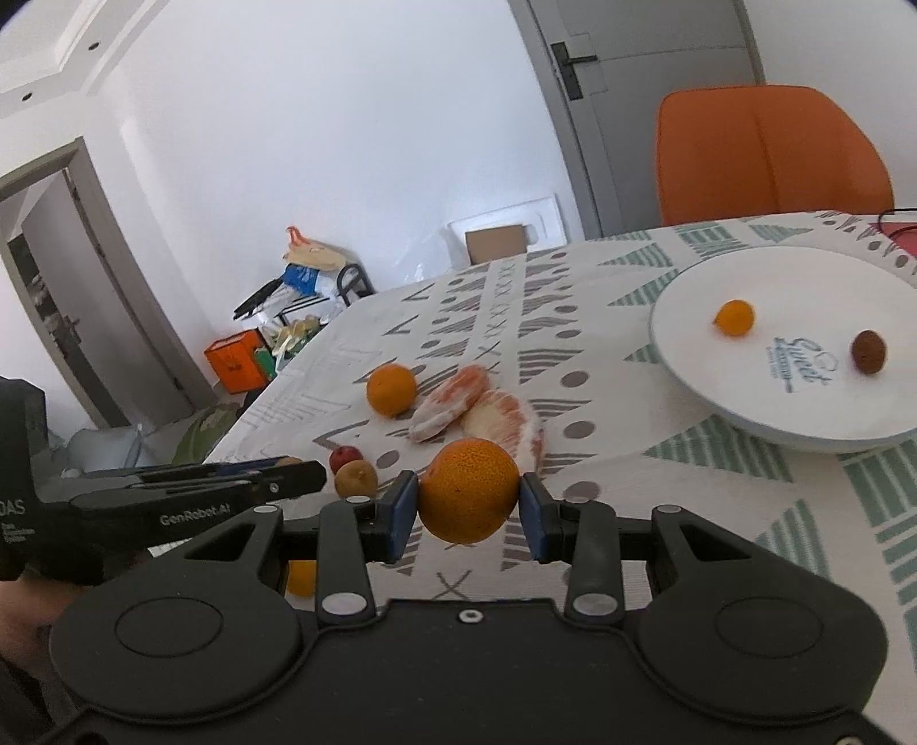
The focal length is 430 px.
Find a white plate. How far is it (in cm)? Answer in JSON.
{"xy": [788, 381], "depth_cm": 20.2}
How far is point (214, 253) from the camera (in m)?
2.026
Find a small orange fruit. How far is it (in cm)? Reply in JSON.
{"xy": [390, 386], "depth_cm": 30.8}
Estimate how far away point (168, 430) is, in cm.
243.7
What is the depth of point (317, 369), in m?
0.446
